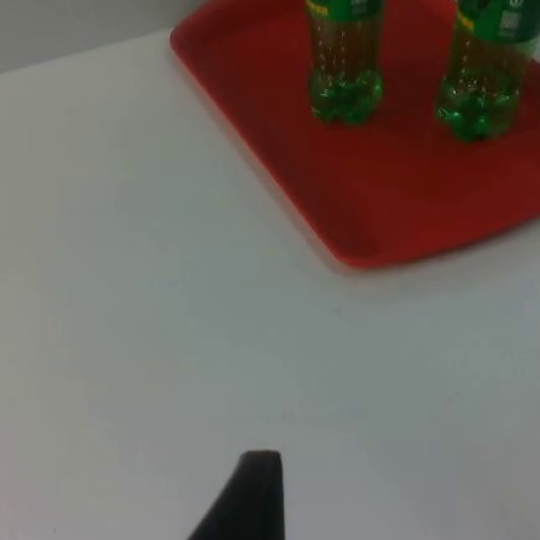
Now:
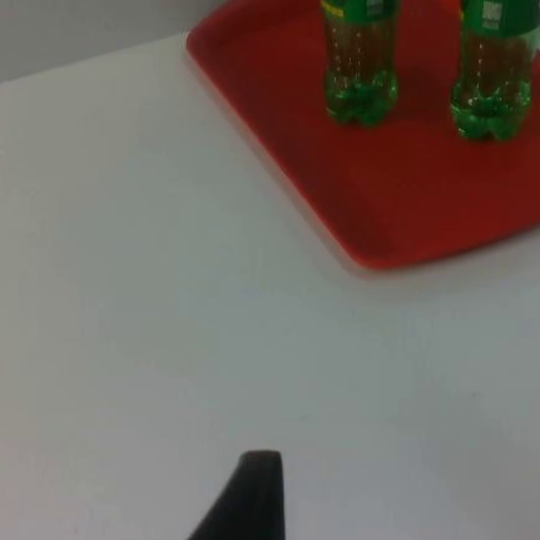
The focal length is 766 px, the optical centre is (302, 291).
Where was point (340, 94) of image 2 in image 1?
[324, 93]
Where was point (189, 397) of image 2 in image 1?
[172, 398]
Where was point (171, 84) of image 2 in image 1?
[154, 81]
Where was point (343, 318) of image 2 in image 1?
[328, 319]
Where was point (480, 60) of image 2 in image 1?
[465, 60]
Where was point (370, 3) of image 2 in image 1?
[354, 1]
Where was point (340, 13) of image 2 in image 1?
[324, 11]
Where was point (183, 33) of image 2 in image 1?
[167, 29]
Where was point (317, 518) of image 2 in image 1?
[301, 520]
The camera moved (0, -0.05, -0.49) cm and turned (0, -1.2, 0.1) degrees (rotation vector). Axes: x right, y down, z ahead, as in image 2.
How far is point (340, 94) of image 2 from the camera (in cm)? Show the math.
Same point in image 1: (324, 93)
Lens distortion: small
Without the rotation = (324, 93) rotated by (0, 1.2, -0.1) degrees = (340, 93)
Parallax in y = 93 - 94 = -1 px, too small to triangulate
Depth by eye ~ 61.6 cm
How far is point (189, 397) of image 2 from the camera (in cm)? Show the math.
Same point in image 1: (172, 398)
Lens distortion: small
Without the rotation = (172, 398) rotated by (0, 1.2, -0.1) degrees = (189, 398)
Parallax in y = 398 - 397 = 1 px, too small to triangulate
Depth by eye ~ 47.5 cm
